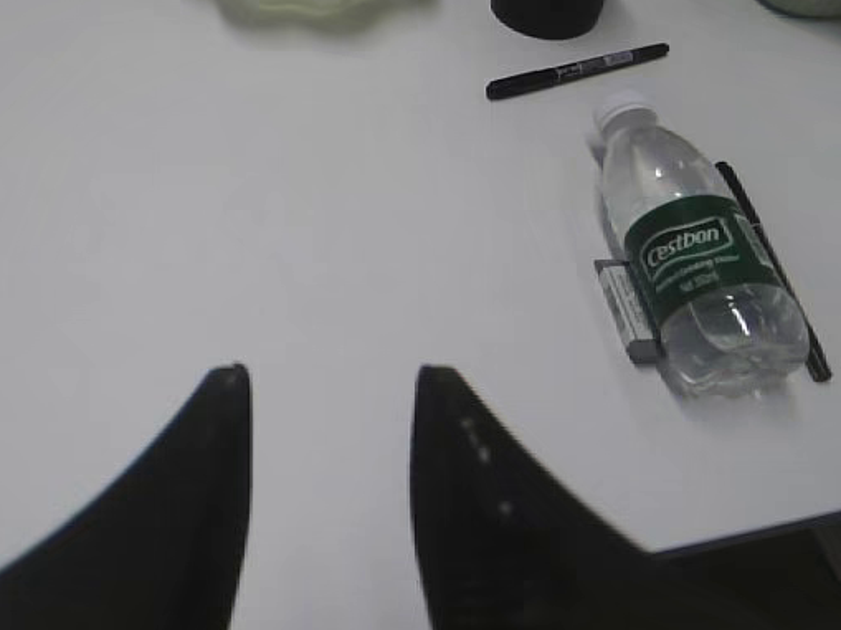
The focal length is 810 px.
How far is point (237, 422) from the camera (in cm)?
10.1
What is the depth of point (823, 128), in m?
0.514
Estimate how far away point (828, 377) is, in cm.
39.3
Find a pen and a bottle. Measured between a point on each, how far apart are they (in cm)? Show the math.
Pen: at (534, 80), depth ≈ 52.6 cm
Bottle: at (729, 319), depth ≈ 35.8 cm
Offset across the image ≈ 13.7 cm
Depth offset = 52.6 - 35.8 = 16.8 cm
Straight-line distance = sqrt(offset across the image^2 + depth offset^2) = sqrt(13.7^2 + 16.8^2) = 21.7 cm
